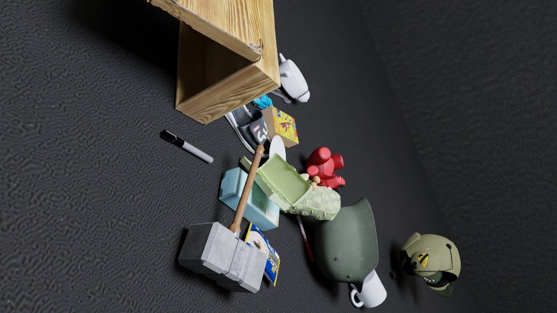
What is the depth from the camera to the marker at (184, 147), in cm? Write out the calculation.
Edges: (160, 132), (213, 161)
True size parallel to the image plane ≈ 13.0 cm
Size in the image = √((213 − 160)² + (161 − 132)²) = 60 px
Focal length ≈ 400 px
Depth = focal length × true size / size in the image = 400 × 13.0 / 60 = 86.7 cm
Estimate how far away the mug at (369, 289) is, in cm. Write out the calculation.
Edges: (350, 301), (382, 284)
True size parallel to the image plane ≈ 11.7 cm
Size in the image = √((382 − 350)² + (301 − 284)²) = 36 px
Depth = focal length × true size / size in the image = 400 × 11.7 / 36 = 130.0 cm
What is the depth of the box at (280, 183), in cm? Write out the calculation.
Edges: (243, 156), (294, 206)
True size parallel to the image plane ≈ 17.2 cm
Size in the image = √((294 − 243)² + (206 − 156)²) = 71 px
Depth = focal length × true size / size in the image = 400 × 17.2 / 71 = 96.9 cm
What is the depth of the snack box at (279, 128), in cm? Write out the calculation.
Edges: (275, 107), (287, 147)
True size parallel to the image plane ≈ 12.9 cm
Size in the image = √((287 − 275)² + (147 − 107)²) = 42 px
Depth = focal length × true size / size in the image = 400 × 12.9 / 42 = 122.9 cm
